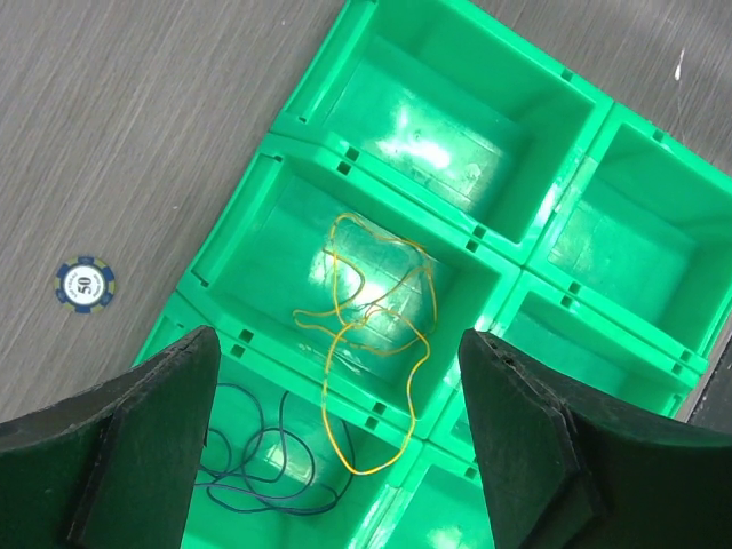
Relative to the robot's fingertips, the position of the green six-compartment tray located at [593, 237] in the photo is higher.
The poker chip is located 27.0 centimeters from the end effector's fingertips.
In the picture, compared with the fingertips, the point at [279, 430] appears lower.
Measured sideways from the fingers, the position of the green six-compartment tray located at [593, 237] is 19.0 centimeters to the right.
